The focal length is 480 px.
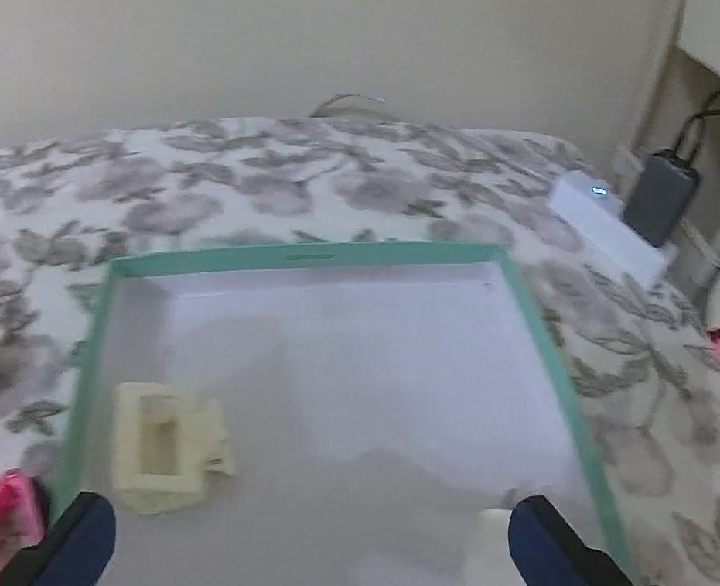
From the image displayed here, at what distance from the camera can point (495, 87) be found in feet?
1.562

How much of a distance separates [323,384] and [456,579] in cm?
11.3

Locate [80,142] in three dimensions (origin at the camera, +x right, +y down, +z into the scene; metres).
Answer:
(-0.267, -0.157, 0.394)

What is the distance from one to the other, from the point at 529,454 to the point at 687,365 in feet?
0.551

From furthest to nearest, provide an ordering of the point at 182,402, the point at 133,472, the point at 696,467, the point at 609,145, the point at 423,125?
the point at 609,145
the point at 423,125
the point at 696,467
the point at 182,402
the point at 133,472

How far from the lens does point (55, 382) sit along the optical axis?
0.215 metres

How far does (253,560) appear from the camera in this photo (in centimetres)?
16.7

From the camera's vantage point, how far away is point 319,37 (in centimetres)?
42.0

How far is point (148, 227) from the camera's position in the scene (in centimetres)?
30.5

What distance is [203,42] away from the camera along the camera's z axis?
0.401 meters

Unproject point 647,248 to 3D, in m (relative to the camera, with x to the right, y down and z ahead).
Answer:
(0.225, -0.041, 0.323)

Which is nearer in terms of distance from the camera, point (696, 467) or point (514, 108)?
point (696, 467)

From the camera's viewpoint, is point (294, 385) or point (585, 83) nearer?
point (294, 385)

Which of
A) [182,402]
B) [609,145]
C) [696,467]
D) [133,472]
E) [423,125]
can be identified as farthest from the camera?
[609,145]

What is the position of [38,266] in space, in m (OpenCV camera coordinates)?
(-0.218, -0.025, 0.272)

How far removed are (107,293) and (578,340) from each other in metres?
0.280

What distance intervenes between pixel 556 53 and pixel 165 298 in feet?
1.541

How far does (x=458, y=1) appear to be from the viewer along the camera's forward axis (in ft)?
1.332

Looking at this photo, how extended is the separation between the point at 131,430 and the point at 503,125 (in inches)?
19.40

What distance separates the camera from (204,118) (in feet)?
1.493

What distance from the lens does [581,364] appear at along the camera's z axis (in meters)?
0.266

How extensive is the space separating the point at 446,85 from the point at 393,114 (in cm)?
6.7

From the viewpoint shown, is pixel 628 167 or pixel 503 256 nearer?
pixel 503 256
